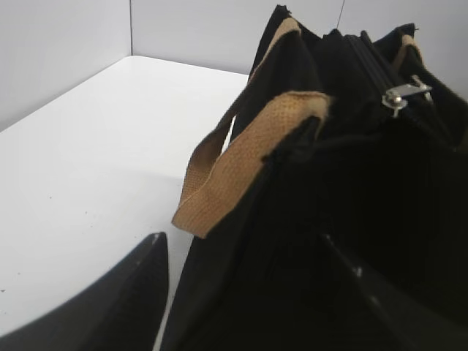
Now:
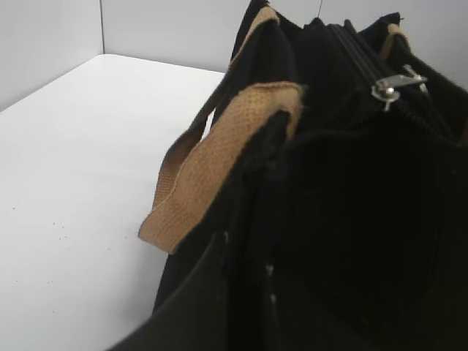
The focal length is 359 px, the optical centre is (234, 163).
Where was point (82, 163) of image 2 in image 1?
[112, 158]
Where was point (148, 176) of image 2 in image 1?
[171, 172]
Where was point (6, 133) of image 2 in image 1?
[42, 129]
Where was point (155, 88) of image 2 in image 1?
[179, 89]
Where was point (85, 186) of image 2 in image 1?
[114, 180]
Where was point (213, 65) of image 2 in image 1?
[235, 67]
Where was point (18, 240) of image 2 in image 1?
[54, 226]
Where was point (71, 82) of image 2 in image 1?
[101, 82]
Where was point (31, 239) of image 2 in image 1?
[66, 226]
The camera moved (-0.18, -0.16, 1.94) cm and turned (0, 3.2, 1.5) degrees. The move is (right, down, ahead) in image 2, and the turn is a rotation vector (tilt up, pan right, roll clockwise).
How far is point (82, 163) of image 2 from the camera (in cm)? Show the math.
In image 1: (112, 158)
Lens distortion: small
With the camera's turn undone = (112, 158) rotated by (0, -3.2, -1.5) degrees = (89, 161)
Disparity in x = 89 - 82 = 7 px, too small to triangulate
Depth ~ 36.8 cm
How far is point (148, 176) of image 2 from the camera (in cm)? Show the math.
In image 1: (171, 172)
Lens distortion: small
With the camera's turn undone = (171, 172) rotated by (0, -3.2, -1.5) degrees = (150, 174)
Disparity in x = 150 - 148 = 2 px, too small to triangulate
Depth ~ 35.9 cm
